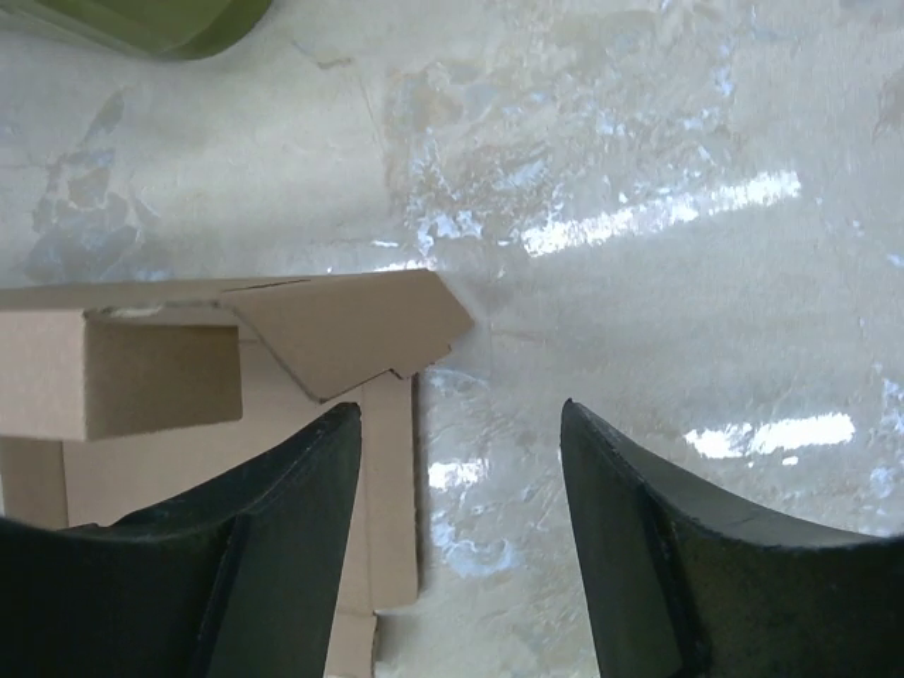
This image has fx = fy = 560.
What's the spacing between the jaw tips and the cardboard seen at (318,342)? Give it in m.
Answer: 0.041
